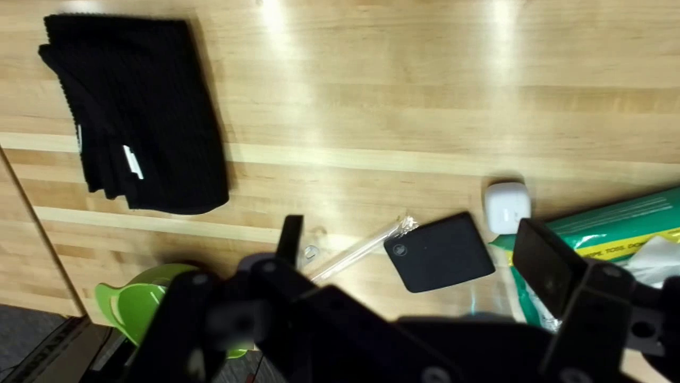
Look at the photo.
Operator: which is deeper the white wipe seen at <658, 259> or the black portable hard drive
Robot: black portable hard drive
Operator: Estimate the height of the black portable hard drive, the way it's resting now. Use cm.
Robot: 1.6
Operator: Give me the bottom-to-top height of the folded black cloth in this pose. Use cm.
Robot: 3.2
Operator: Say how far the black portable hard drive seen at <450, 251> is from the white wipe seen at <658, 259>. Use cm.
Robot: 20.8
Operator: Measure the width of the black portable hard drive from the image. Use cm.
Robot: 11.6
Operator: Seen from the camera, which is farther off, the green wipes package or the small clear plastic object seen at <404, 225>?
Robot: small clear plastic object
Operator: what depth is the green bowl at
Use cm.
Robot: 60.7
